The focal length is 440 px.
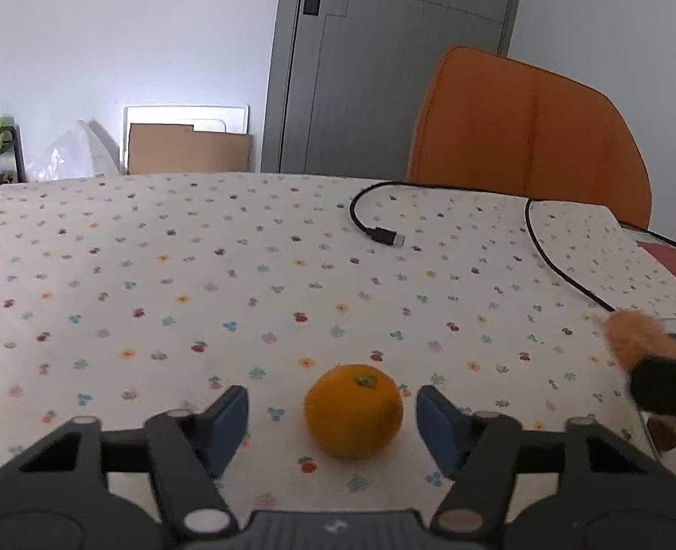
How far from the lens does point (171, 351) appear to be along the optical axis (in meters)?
0.199

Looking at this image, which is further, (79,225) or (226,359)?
(79,225)

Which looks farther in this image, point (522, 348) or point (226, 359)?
point (522, 348)

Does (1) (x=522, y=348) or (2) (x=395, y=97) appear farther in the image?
(2) (x=395, y=97)

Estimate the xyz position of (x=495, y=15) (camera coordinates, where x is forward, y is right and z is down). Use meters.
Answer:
(1.376, 0.607, -1.006)

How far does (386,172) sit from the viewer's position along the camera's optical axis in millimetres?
1681

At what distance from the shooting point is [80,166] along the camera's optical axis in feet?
3.950

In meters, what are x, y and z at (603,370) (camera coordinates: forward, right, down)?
(0.229, 0.166, 0.058)

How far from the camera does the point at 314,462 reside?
0.163 meters

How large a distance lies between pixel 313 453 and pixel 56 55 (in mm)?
1686

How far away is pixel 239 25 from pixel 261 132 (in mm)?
413

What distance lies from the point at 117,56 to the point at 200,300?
1.473 meters

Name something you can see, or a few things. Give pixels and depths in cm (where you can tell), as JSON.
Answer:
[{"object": "whole orange", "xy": [353, 411], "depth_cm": 15.6}, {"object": "orange chair", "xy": [526, 124], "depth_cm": 62.7}, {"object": "floral tablecloth", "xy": [165, 281], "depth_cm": 24.4}, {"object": "grey door", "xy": [398, 19], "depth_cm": 135.2}, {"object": "black USB cable", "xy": [381, 235]}]

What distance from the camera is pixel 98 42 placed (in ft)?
3.956

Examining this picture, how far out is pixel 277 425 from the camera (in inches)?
6.88

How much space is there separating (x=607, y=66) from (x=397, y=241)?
1148mm

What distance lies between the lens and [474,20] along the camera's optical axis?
138.3 centimetres

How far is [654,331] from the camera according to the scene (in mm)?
121
